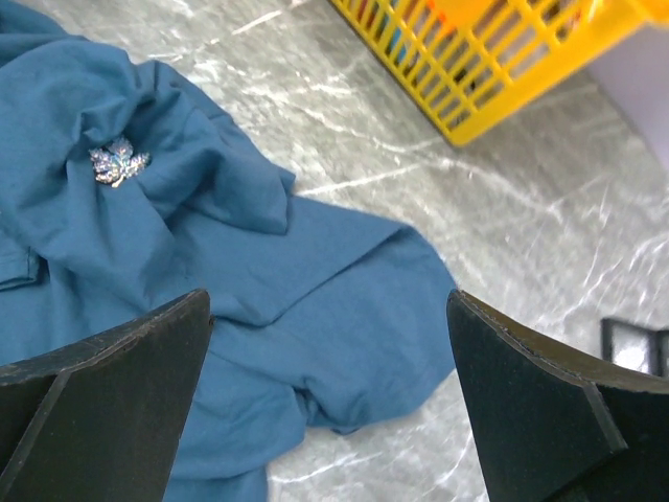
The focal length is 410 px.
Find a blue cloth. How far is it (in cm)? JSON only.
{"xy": [328, 293], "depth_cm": 35.7}
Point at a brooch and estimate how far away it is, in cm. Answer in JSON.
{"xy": [115, 161], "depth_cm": 30.6}
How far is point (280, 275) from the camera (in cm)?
34.7
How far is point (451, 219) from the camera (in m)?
0.42
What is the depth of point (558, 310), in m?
0.42
